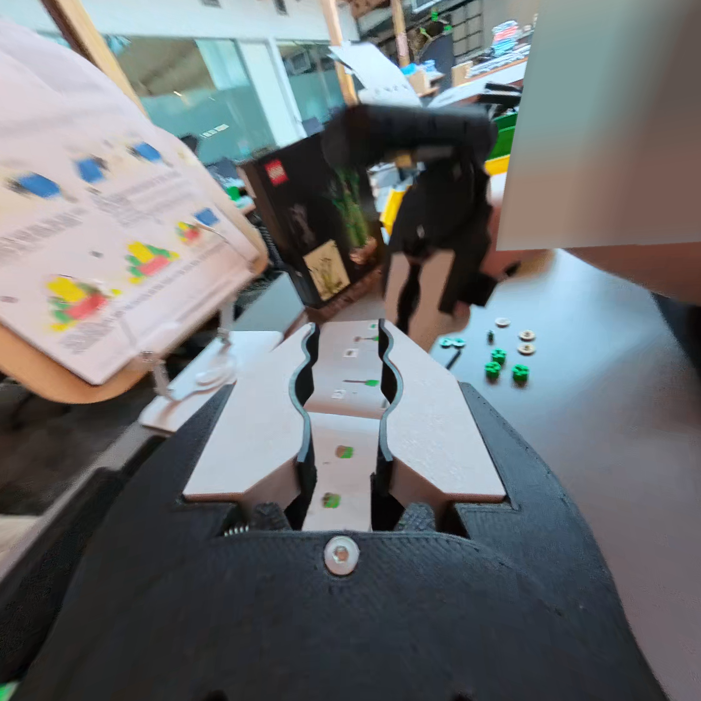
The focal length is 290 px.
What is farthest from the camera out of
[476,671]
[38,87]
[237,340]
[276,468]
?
[237,340]

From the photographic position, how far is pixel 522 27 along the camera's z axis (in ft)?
13.675

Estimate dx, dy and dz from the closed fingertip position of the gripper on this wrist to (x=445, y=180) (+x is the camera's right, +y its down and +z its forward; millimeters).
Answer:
(65, -101, 47)

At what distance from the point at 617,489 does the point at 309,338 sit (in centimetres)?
26.7

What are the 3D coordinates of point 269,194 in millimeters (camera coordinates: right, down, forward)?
(-112, -214, 404)

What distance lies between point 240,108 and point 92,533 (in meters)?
6.563

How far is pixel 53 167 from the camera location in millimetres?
306

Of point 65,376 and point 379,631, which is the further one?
point 65,376

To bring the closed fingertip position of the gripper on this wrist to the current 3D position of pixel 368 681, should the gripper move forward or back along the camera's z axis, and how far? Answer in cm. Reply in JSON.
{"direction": "back", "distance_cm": 11.5}

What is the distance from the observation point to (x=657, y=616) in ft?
0.565

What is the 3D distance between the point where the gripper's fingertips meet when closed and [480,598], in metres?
0.121

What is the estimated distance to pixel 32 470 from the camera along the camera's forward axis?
5.421 feet

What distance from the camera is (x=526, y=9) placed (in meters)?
4.456

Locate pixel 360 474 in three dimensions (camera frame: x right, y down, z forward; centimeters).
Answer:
(0.9, 12.1, 28.8)

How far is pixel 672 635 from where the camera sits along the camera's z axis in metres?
0.166

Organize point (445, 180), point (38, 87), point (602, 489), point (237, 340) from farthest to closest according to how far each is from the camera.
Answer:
point (237, 340) > point (38, 87) > point (602, 489) > point (445, 180)

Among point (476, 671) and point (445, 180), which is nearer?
point (476, 671)

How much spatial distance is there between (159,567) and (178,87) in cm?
592.6

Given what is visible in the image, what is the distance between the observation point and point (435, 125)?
0.569 ft

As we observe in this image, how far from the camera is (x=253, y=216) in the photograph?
6.893ft

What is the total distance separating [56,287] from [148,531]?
13.95 inches

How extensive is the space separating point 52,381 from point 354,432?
0.961 ft

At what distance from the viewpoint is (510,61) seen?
2.868m

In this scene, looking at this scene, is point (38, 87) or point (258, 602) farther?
point (38, 87)

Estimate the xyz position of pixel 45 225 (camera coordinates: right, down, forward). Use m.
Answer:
(-0.303, -0.124, 0.292)

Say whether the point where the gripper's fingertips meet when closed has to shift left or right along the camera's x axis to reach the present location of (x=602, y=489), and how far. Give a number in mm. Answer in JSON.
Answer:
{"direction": "right", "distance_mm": 194}

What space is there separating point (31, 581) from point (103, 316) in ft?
0.803
